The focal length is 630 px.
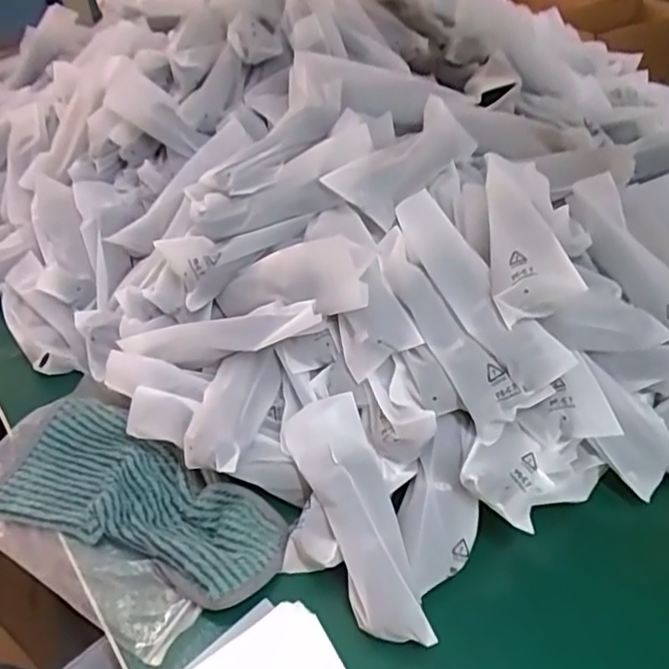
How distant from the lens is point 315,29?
56.0cm

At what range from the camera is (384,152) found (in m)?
0.483

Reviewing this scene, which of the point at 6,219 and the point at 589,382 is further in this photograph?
the point at 6,219

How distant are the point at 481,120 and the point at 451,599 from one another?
1.231 feet

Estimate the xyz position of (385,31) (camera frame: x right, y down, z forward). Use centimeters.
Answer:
(5.0, -29.5, 61.5)

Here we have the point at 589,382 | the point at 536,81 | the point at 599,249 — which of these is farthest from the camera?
the point at 536,81

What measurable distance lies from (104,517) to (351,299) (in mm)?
215

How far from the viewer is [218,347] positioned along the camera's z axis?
0.439m

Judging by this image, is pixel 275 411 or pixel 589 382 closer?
pixel 589 382

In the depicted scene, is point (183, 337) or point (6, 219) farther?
point (6, 219)

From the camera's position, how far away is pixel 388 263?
429 millimetres

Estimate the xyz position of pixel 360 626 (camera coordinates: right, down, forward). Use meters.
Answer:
(0.015, 0.169, 0.363)

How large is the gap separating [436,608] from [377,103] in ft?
1.272

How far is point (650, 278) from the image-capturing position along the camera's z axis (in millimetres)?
484

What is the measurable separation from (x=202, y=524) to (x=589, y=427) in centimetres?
25.1

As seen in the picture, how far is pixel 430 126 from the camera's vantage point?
0.501 metres

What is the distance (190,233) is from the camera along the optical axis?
1.619 ft

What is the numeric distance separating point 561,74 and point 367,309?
478 millimetres

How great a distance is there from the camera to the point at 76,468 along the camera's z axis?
1.485 ft

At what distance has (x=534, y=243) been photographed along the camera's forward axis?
16.11 inches

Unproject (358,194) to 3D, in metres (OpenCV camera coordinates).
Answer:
(0.017, -0.102, 0.457)

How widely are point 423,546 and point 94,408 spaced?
261 mm

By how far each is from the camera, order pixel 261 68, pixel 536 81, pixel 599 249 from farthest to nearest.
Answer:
1. pixel 536 81
2. pixel 261 68
3. pixel 599 249
